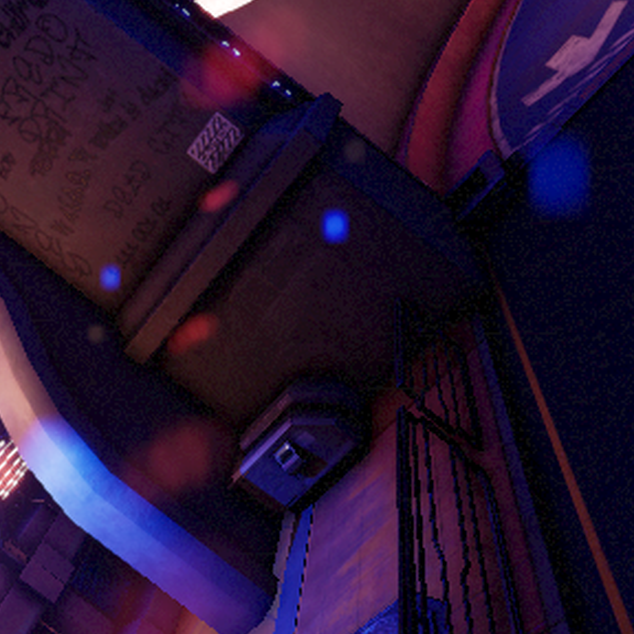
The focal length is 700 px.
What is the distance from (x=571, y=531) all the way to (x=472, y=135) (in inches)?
587

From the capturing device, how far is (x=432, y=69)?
2623cm

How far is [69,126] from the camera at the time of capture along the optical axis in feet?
38.5

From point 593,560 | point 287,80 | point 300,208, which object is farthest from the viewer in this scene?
point 287,80

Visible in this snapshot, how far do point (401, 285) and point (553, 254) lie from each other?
2310 mm

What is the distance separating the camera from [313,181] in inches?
448

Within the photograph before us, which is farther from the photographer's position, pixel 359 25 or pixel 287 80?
pixel 359 25

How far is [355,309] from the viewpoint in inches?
482

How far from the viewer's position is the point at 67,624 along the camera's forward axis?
40.2 feet

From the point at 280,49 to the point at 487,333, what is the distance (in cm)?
1300

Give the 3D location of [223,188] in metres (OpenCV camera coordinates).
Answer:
(-1.64, -2.25, 11.82)

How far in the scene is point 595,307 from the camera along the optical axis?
9.22m

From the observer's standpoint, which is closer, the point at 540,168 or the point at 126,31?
the point at 126,31

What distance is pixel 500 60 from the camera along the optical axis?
24.5 meters

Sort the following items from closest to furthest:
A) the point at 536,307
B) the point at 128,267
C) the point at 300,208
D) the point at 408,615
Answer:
1. the point at 408,615
2. the point at 536,307
3. the point at 300,208
4. the point at 128,267

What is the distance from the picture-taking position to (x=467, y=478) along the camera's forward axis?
7.88m

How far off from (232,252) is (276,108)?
12.5 ft

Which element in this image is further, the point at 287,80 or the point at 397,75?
the point at 397,75

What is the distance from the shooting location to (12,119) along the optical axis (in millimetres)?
11761

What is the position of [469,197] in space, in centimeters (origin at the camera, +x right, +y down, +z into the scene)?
(324, -272, 1600)

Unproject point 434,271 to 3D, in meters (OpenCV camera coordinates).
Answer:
(1.82, -0.80, 11.84)

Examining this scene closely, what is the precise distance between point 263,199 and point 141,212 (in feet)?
8.20

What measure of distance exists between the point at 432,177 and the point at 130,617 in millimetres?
12551
